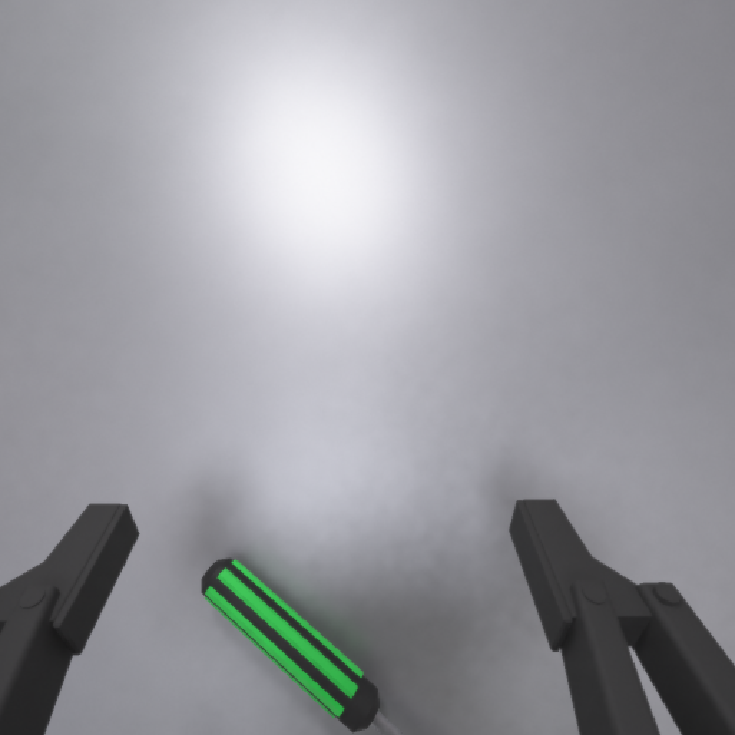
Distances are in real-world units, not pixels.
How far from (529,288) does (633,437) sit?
0.068 m

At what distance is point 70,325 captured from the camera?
198 mm

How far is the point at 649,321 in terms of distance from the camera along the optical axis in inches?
6.88

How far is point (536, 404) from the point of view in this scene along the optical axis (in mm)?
172

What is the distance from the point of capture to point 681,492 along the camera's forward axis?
162mm

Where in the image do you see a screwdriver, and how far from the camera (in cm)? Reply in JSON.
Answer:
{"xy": [305, 655], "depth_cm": 14.8}

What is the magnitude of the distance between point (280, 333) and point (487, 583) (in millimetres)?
126

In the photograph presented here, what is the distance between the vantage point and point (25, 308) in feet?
0.661

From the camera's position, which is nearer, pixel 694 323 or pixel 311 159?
pixel 694 323

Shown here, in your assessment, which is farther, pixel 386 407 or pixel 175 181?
pixel 175 181

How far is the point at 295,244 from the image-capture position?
7.69 inches

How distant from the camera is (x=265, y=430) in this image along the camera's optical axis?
18.0 centimetres

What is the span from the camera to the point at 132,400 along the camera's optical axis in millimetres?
188

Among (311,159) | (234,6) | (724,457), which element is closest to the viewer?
(724,457)

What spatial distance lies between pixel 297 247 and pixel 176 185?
0.068 metres

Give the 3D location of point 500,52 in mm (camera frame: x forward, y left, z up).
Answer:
(204, -60, 141)

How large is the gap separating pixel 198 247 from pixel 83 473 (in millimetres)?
109

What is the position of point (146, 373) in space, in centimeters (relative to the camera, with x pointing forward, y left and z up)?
(19.0, 9.5, -0.3)
